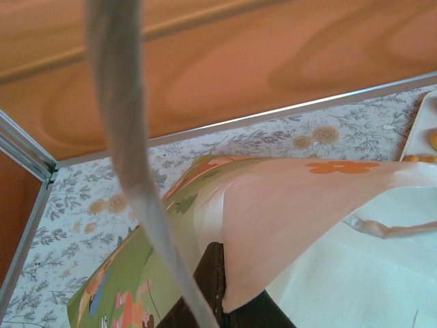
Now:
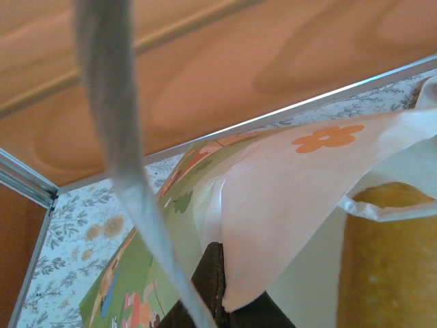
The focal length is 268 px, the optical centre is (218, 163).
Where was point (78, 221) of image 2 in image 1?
[81, 195]
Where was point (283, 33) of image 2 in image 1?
[305, 33]
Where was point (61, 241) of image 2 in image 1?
[62, 213]
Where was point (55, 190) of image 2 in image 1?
[54, 164]
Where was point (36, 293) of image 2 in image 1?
[35, 262]
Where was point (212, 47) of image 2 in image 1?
[236, 37]
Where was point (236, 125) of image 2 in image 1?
[246, 117]
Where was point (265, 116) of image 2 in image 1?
[276, 111]
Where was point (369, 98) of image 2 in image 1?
[374, 104]
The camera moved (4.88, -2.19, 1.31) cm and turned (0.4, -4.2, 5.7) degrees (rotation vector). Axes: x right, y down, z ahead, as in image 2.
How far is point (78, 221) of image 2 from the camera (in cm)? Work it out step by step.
Same point in image 1: (81, 195)
Lens distortion: small
With the camera's turn undone = (81, 195) rotated by (-0.4, 4.2, -5.7) degrees = (109, 208)
Disparity in x = 109 - 78 = 31 px
Pixels from centre = 109 - 218 = -109 px
Depth = (focal length * move right - pixels from centre * move ahead) / disparity = (268 * 4.88 - (-109) * 1.31) / 31 = (1307.84 - (-142.79)) / 31 = 1450.63 / 31 = 46.8 cm
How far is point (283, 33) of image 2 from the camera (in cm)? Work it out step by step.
Same point in image 1: (305, 33)
Lens distortion: small
With the camera's turn undone = (305, 33) rotated by (-0.4, 4.2, -5.7) degrees = (313, 23)
Disparity in x = 313 - 283 = 30 px
Pixels from centre = 313 - 218 = 95 px
Depth = (focal length * move right - pixels from centre * move ahead) / disparity = (268 * 4.88 - 95 * 1.31) / 30 = (1307.84 - 124.45) / 30 = 1183.39 / 30 = 39.4 cm
